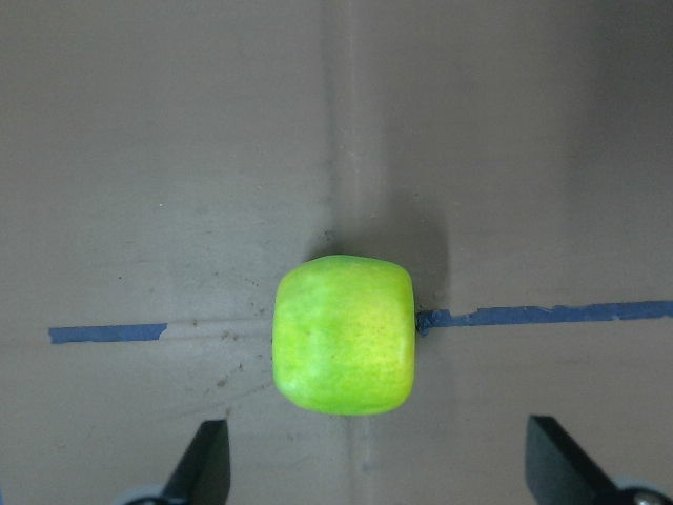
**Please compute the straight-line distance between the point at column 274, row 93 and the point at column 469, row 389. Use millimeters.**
Looks like 202 millimeters.

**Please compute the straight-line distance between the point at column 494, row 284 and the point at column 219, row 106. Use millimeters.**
Looks like 182 millimeters.

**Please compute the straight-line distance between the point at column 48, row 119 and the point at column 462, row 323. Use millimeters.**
Looks like 262 millimeters.

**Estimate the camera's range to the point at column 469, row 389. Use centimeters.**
The camera is 29 centimeters from the point at column 469, row 389.

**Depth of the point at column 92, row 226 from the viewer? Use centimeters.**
Looks like 28 centimeters.

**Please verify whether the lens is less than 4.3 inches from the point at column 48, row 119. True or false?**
False

